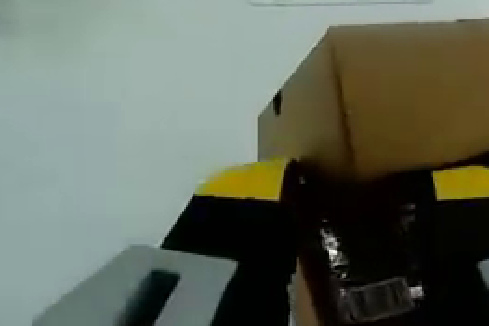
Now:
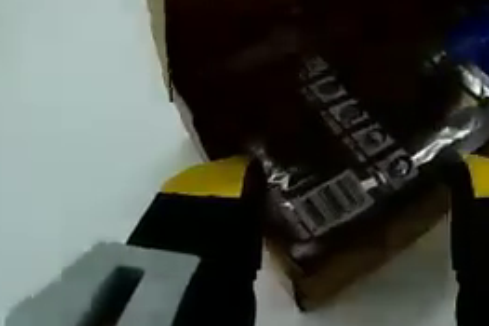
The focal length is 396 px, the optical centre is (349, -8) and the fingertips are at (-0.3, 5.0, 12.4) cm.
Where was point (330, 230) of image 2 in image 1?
[371, 321]
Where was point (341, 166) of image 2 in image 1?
[396, 272]
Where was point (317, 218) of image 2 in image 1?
[362, 309]
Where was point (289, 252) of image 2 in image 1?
[329, 315]
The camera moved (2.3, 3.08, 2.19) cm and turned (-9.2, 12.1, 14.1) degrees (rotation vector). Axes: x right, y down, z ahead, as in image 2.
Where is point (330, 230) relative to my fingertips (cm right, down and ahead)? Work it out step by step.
Same point in image 1: (371, 321)
Lens distortion: too large to triangulate
Estimated depth ≈ 15.2 cm
Right of the camera ≈ -0.9 cm
Down from the camera ≈ 10.5 cm
From the fingertips = (right, down, depth) − fingertips = (-0.9, 10.5, 15.2) − (-0.3, 5.0, 12.4) = (-0.6, 5.5, 2.8) cm
Between the fingers? no
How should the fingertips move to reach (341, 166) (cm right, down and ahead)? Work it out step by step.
Same point in image 1: (396, 272)
Lens distortion: too large to triangulate
Estimated depth ≈ 18.1 cm
Right of the camera ≈ -0.4 cm
Down from the camera ≈ 8.6 cm
From the fingertips = (right, down, depth) − fingertips = (-0.4, 8.6, 18.1) − (-0.3, 5.0, 12.4) = (-0.1, 3.6, 5.7) cm
Between the fingers? no
